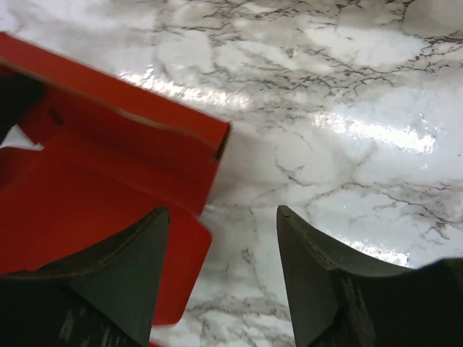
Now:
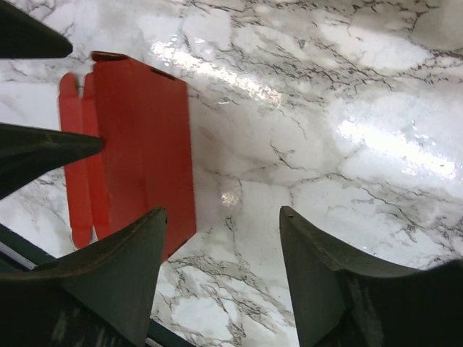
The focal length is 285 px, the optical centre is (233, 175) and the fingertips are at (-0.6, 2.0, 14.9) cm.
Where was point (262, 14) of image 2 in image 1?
[241, 28]
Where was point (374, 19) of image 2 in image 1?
[361, 16]
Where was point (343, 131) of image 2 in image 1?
[351, 137]
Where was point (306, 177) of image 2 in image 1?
[320, 192]
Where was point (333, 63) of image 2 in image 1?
[326, 68]
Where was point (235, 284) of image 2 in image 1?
[265, 320]
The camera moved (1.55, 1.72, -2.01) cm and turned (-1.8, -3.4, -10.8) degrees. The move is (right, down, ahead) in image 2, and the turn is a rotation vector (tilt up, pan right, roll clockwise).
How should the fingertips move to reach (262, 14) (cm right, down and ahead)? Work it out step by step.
Match in image 1: (241, 28)
Lens distortion: small
With the camera's turn undone = (241, 28) rotated by (1.8, 3.4, 10.8) degrees = (287, 21)
Disparity in x = 287 - 262 = 25 px
Pixels from centre = 287 - 233 = 54 px
Depth = (focal length × move right - pixels from centre × move ahead) / disparity = (285 × 1.55 - 54 × (-2.01)) / 25 = (441.75 - (-108.54)) / 25 = 550.29 / 25 = 22.0 cm
Right of the camera ≈ 2.2 cm
Down from the camera ≈ -12.6 cm
Offset = (right, down, depth) - fingertips = (2.2, -12.6, 22.0) - (-0.6, 2.0, 14.9) = (2.8, -14.6, 7.1) cm
Would closing now pinch that exact spot? no
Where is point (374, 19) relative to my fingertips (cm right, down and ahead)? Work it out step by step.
Match in image 1: (361, 16)
Lens distortion: small
With the camera's turn undone = (361, 16) rotated by (1.8, 3.4, 10.8) degrees = (414, 29)
Disparity in x = 414 - 374 = 40 px
Pixels from centre = 414 - 233 = 181 px
Depth = (focal length × move right - pixels from centre × move ahead) / disparity = (285 × 1.55 - 181 × (-2.01)) / 40 = (441.75 - (-363.81)) / 40 = 805.56 / 40 = 20.1 cm
Right of the camera ≈ 10.1 cm
Down from the camera ≈ -11.1 cm
Offset = (right, down, depth) - fingertips = (10.1, -11.1, 20.1) - (-0.6, 2.0, 14.9) = (10.7, -13.1, 5.2) cm
Would closing now pinch that exact spot? no
